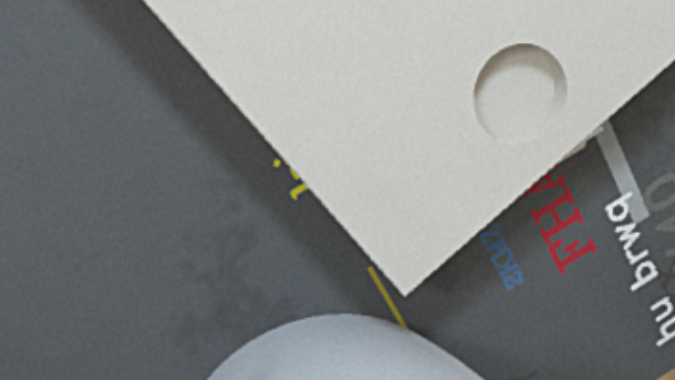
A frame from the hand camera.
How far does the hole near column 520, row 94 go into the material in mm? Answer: 7
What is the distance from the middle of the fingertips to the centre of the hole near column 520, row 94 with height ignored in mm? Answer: 91
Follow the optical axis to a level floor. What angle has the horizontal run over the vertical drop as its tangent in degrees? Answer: 19
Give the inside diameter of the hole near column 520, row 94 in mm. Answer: 27
